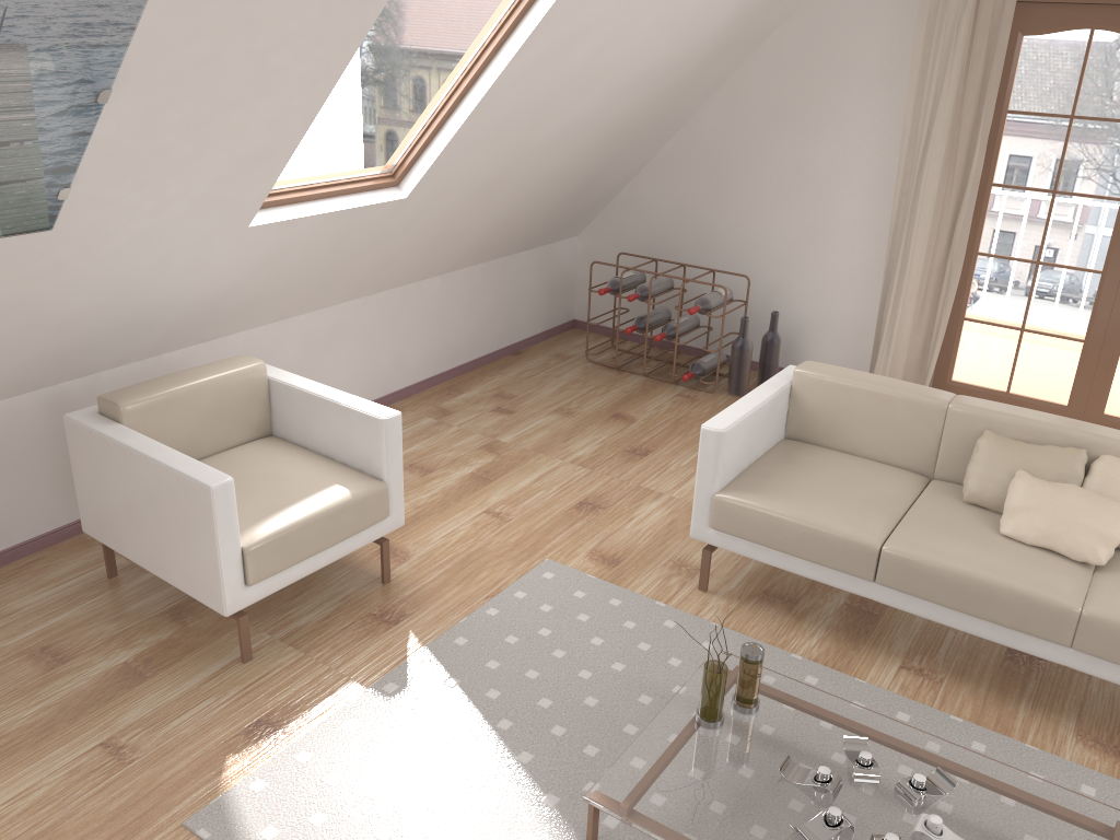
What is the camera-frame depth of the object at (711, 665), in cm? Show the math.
Edges: (679, 622), (698, 725)
Actual span across the view ≈ 26.8 cm
Apparent span = √((698 − 679)² + (725 − 622)²) = 105 px
Focal length ≈ 970 px
Depth = focal length × actual span / apparent span = 970 × 26.8 / 105 = 247.6 cm
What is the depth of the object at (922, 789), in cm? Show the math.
Edges: (906, 802), (948, 773)
Actual span across the view ≈ 12.4 cm
Apparent span = √((948 − 906)² + (802 − 773)²) = 51 px
Depth = focal length × actual span / apparent span = 970 × 12.4 / 51 = 235.8 cm
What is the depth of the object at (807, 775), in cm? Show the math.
Edges: (785, 759), (838, 794)
Actual span across the view ≈ 15.5 cm
Apparent span = √((838 − 785)² + (794 − 759)²) = 64 px
Depth = focal length × actual span / apparent span = 970 × 15.5 / 64 = 234.9 cm
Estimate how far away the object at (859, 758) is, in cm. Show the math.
Edges: (853, 735), (868, 783)
Actual span across the view ≈ 12.7 cm
Apparent span = √((868 − 853)² + (783 − 735)²) = 50 px
Depth = focal length × actual span / apparent span = 970 × 12.7 / 50 = 246.4 cm
